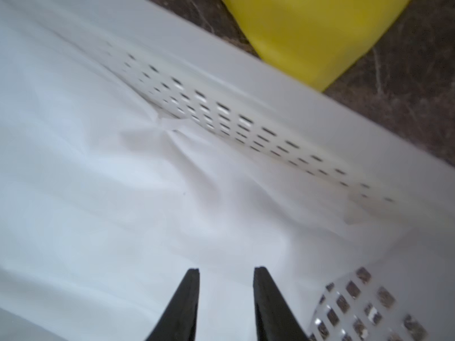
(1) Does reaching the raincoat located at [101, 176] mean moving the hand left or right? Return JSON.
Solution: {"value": "left"}
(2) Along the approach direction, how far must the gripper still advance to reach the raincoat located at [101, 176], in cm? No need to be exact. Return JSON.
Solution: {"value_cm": 7}
